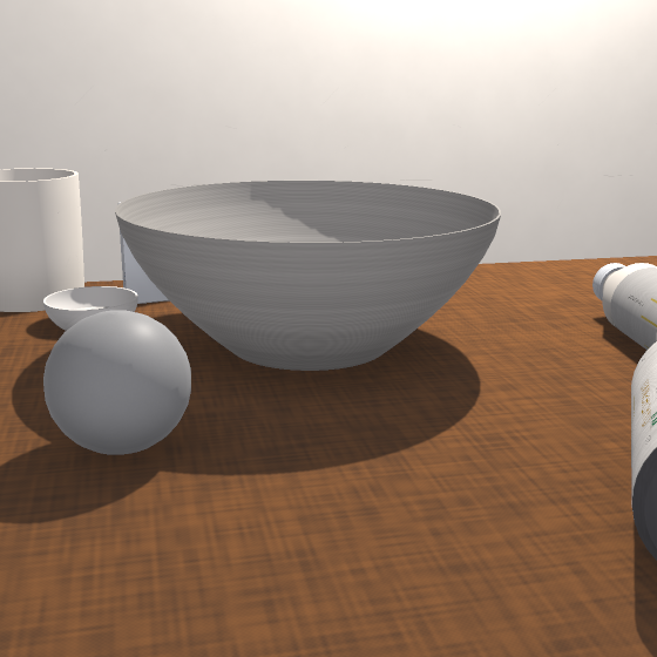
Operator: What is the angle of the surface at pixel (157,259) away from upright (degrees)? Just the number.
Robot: 24
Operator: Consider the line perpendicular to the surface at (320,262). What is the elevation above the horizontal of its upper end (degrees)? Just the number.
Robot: 13
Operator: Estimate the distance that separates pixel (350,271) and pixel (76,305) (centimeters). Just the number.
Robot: 27
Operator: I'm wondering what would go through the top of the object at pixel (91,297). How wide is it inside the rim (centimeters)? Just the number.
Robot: 6
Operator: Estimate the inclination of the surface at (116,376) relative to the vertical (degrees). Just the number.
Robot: 27
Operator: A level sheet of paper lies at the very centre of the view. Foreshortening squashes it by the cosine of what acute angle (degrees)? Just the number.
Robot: 73
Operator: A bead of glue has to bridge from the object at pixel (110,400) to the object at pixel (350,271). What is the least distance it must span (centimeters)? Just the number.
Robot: 4
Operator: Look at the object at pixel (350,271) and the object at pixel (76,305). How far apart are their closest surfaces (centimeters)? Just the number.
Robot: 4
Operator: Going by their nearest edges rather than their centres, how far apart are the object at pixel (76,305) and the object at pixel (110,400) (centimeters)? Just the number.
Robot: 15
